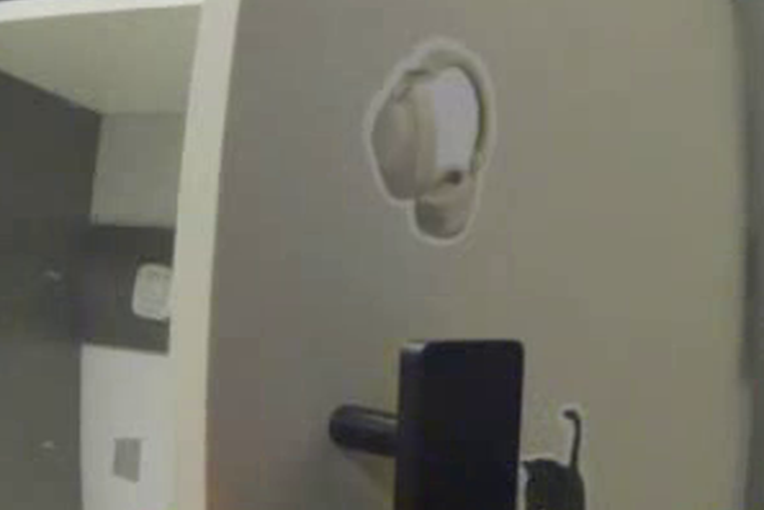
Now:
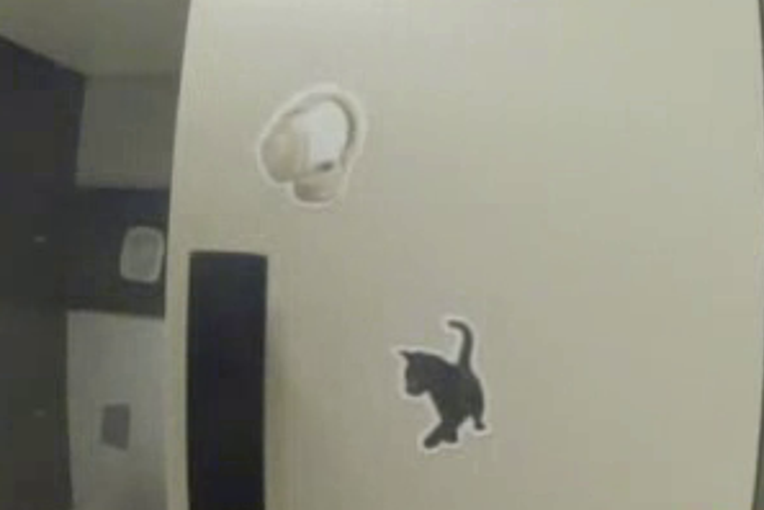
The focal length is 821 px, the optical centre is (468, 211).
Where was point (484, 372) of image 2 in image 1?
moved
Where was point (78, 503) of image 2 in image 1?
out of view
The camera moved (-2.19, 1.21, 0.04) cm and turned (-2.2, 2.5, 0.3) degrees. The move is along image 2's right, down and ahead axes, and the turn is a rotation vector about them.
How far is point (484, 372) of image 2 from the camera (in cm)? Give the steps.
In image 1: it moved, so can't triangulate
Depth ≈ 34.2 cm
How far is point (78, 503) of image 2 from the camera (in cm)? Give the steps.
In image 1: out of view, so can't triangulate
Depth ≈ 66.0 cm
